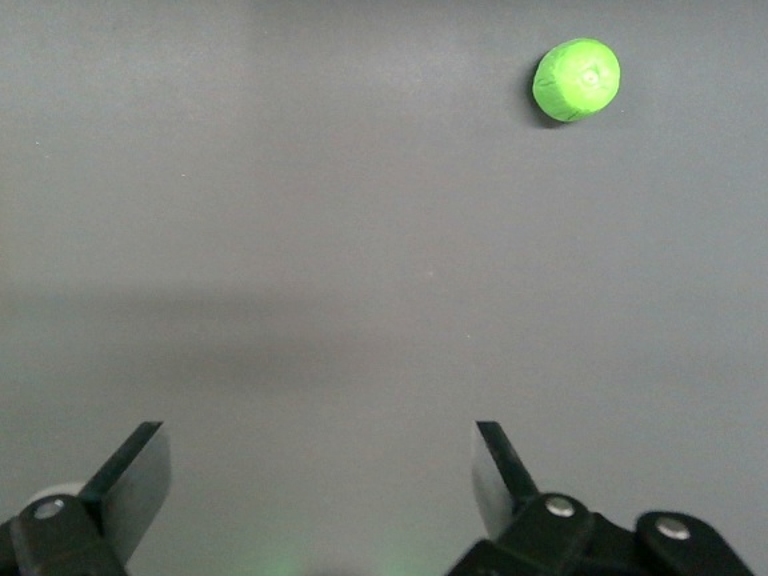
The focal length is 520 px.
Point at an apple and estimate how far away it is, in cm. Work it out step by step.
Pixel: (578, 78)
Edges: (558, 44), (593, 114)
Size in the image = √((593 - 558)² + (114 - 44)²) = 78 px
True size ≈ 7.2 cm
Depth = focal length · true size / size in the image = 520 · 7.2 / 78 = 48.0 cm
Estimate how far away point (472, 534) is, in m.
0.633
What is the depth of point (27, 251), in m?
0.574
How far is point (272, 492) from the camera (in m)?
0.628
